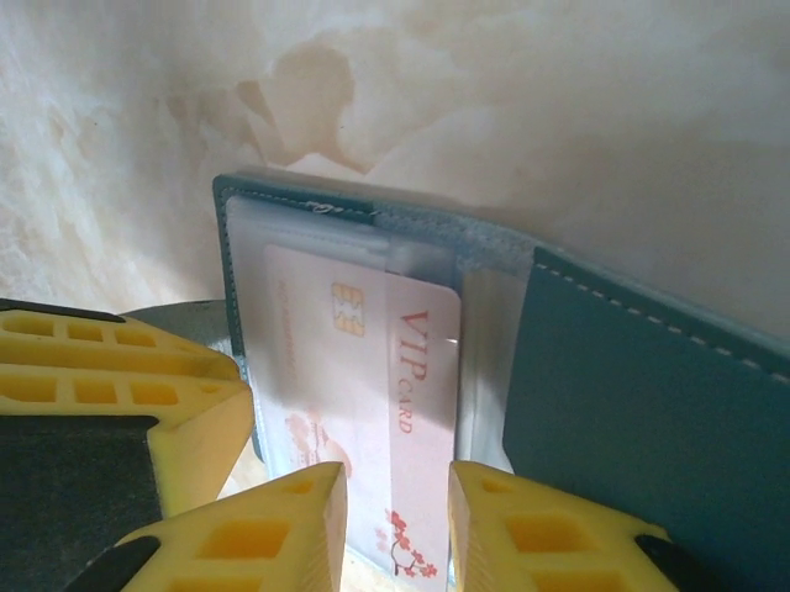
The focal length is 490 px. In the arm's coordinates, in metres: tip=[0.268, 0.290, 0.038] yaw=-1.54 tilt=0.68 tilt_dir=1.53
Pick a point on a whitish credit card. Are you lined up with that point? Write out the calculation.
Whitish credit card: at (370, 358)
Going straight down, the gripper lands at: (447, 439)
Offset right in the picture ≈ -0.021 m
Offset up in the picture ≈ 0.014 m
Picture right, in the arm's axes = (cos(yaw), sin(yaw)) = (cos(-1.54), sin(-1.54)) = (0.031, -1.000)
Picture up, in the arm's axes = (-sin(yaw), cos(yaw)) = (1.000, 0.031)
Move = offset right × picture right + offset up × picture up = -0.021 × (0.031, -1.000) + 0.014 × (1.000, 0.031) = (0.013, 0.021) m
Target = tip + move = (0.268, 0.290) + (0.013, 0.021) = (0.281, 0.311) m
Length of the move = √(0.013² + 0.021²) = 0.025 m
Lined up (within 0.02 m)? 0.025 ≥ 0.02, so no
